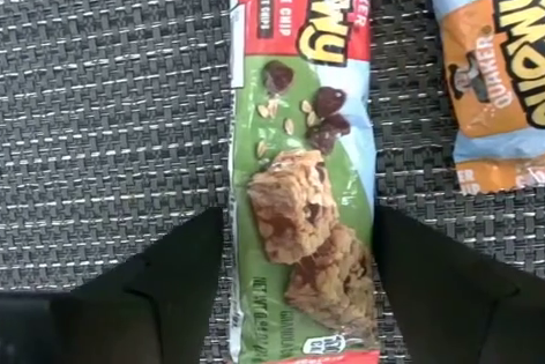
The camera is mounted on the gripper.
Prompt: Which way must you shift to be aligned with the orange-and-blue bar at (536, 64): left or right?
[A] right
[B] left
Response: [A] right

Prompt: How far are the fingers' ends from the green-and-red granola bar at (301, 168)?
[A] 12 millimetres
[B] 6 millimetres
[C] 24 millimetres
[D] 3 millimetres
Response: [C] 24 millimetres

